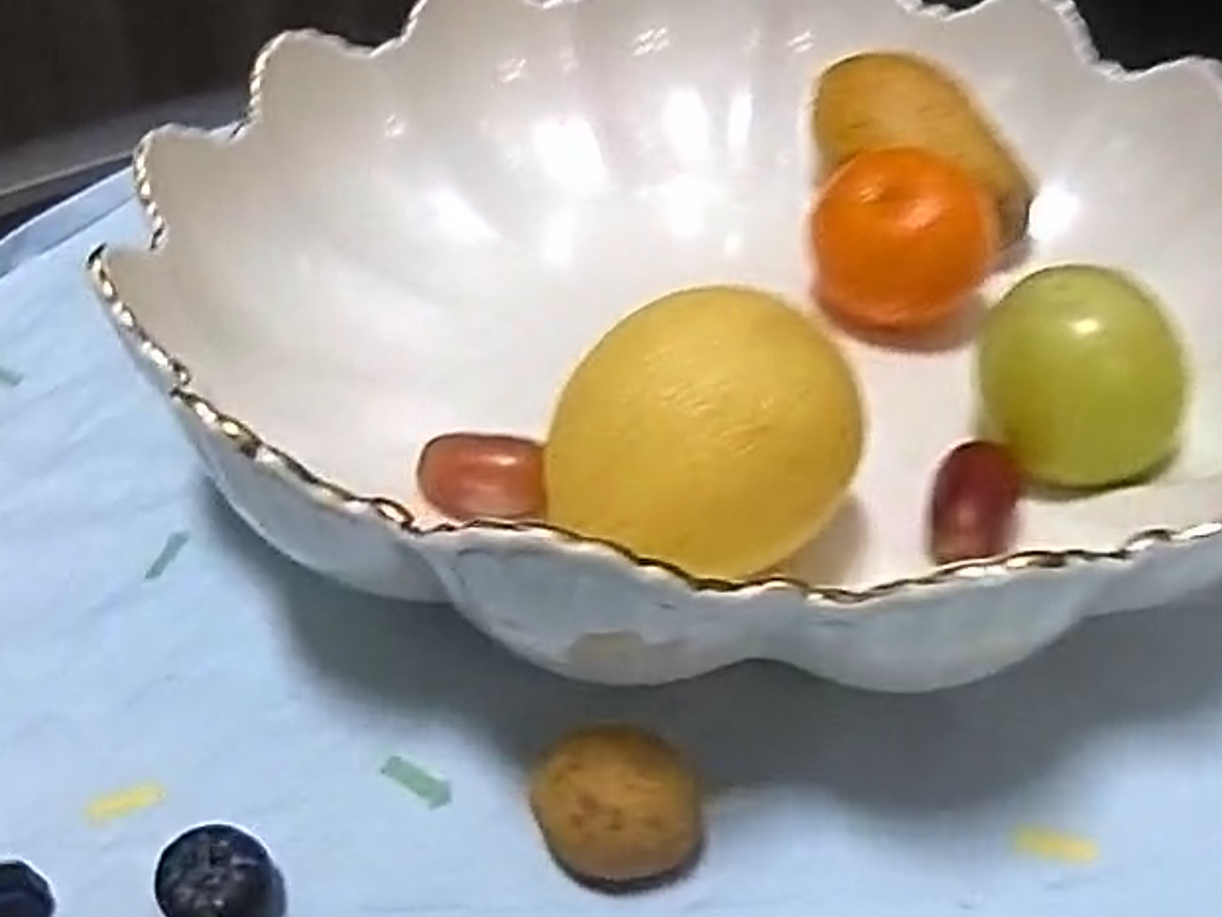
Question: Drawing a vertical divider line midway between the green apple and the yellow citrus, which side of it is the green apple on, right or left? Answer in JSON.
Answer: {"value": "right"}

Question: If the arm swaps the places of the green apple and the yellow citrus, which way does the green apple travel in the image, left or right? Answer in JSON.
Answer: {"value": "left"}

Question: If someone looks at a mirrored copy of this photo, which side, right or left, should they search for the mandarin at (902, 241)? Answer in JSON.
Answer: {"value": "left"}

